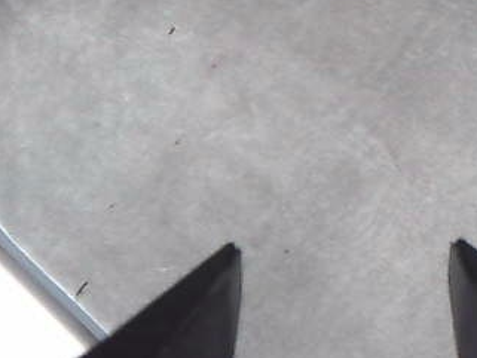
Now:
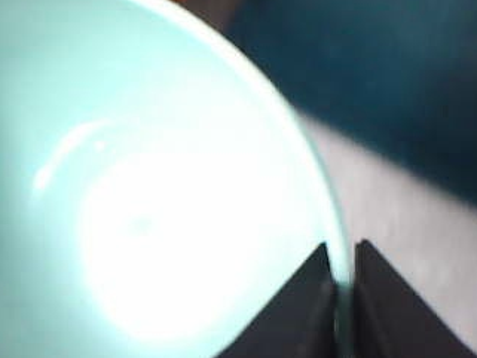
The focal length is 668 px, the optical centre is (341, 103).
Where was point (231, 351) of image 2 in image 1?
on the gripper
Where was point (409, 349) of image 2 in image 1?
on the gripper
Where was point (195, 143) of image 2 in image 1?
out of view
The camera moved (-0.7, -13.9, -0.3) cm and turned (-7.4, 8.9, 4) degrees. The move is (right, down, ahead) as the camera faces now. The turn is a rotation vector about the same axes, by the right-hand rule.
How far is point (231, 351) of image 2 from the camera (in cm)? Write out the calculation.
In image 1: it moves with the camera, so can't triangulate
Depth by eye ≈ 8.4 cm
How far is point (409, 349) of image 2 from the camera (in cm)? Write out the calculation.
In image 1: it moves with the camera, so can't triangulate
Depth by eye ≈ 8.4 cm
